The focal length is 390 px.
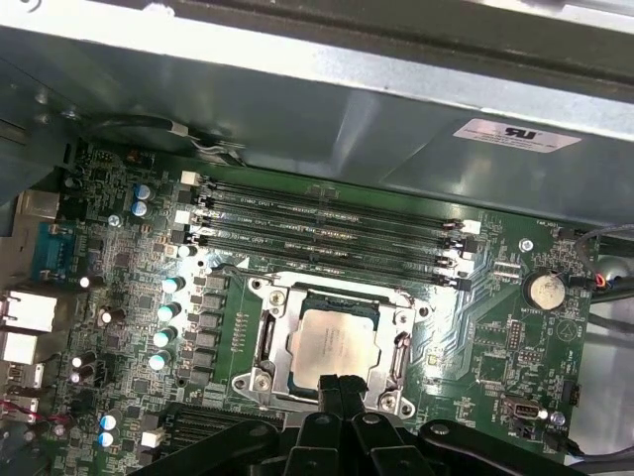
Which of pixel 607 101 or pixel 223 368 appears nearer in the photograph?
pixel 607 101

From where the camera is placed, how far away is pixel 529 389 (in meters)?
0.22

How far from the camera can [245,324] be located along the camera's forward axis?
0.711 feet

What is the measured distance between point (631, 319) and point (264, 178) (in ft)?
0.79

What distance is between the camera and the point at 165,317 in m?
0.21

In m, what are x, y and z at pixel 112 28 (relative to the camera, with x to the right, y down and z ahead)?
(-0.035, -0.038, 0.068)

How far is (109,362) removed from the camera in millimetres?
214

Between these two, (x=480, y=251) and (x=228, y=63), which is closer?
(x=228, y=63)

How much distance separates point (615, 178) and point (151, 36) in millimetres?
144

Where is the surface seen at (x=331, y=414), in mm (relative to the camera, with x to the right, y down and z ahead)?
(5, 50, 115)

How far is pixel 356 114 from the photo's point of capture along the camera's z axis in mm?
118

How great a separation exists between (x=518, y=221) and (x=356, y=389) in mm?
144

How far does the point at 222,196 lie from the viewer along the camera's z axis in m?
0.21

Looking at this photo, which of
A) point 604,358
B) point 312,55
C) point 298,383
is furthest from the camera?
point 604,358

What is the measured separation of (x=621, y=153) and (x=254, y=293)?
6.65 inches

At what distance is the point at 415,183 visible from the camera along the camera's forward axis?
192 millimetres

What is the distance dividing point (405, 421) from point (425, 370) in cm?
3.1

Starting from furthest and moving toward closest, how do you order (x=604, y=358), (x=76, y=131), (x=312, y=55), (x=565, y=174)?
1. (x=604, y=358)
2. (x=76, y=131)
3. (x=565, y=174)
4. (x=312, y=55)

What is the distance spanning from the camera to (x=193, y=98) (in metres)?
0.14

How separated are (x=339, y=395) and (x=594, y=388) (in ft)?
0.64

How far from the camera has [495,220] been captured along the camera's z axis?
0.22 meters

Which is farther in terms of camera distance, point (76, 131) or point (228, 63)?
point (76, 131)

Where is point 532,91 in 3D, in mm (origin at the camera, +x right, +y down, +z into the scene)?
(39, -27, 70)
